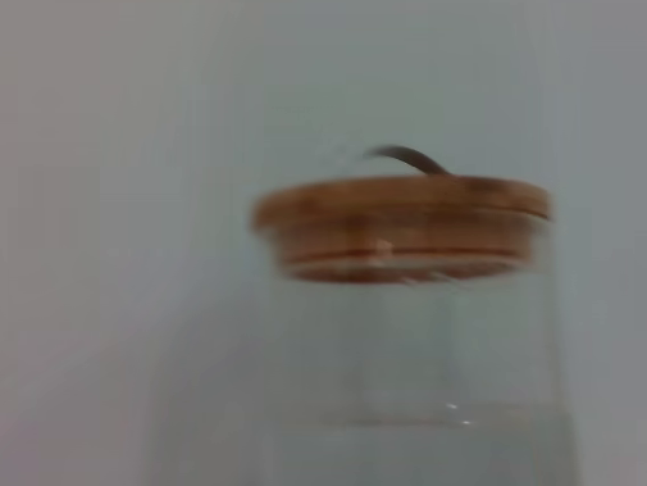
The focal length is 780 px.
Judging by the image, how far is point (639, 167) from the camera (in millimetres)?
498

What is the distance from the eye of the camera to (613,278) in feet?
1.608

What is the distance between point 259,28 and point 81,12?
0.101 meters

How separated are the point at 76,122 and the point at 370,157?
16.9cm

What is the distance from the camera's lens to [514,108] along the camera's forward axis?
485mm

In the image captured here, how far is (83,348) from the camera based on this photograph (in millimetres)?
425

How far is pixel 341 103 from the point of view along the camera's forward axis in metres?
0.467

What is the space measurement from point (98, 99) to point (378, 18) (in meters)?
0.174

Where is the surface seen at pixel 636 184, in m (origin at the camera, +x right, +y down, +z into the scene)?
(0.199, -0.038, 0.496)

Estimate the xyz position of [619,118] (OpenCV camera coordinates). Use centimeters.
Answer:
(19.0, -8.0, 50.1)

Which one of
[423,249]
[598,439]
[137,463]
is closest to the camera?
[423,249]

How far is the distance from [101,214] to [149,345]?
3.04 inches

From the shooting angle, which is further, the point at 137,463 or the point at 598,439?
the point at 598,439

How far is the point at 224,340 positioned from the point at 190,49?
17.1cm

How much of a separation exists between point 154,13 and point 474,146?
0.677 ft

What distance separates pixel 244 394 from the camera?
1.425 ft

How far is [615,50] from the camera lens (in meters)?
0.503

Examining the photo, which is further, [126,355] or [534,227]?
[126,355]

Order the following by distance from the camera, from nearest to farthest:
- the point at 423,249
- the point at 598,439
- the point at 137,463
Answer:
the point at 423,249, the point at 137,463, the point at 598,439

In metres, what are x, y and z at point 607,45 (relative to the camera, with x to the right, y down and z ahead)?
(0.183, -0.127, 0.502)

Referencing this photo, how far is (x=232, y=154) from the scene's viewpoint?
0.453 metres

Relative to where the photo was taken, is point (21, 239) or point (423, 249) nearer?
point (423, 249)

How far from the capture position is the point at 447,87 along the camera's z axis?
480 millimetres
